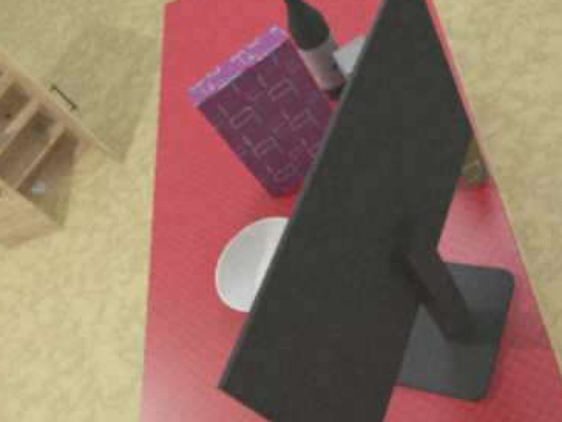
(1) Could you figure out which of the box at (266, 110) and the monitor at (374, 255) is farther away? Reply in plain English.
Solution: It's the box.
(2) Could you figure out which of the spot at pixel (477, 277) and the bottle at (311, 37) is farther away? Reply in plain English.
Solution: It's the bottle at (311, 37).
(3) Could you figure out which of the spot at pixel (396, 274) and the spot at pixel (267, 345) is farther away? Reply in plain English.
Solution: It's the spot at pixel (396, 274).
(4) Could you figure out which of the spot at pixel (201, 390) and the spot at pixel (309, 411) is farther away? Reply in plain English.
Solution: It's the spot at pixel (201, 390).
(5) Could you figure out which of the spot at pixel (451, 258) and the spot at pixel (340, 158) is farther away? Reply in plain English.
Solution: It's the spot at pixel (451, 258).
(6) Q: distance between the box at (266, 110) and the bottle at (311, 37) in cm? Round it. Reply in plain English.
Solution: approx 19 centimeters
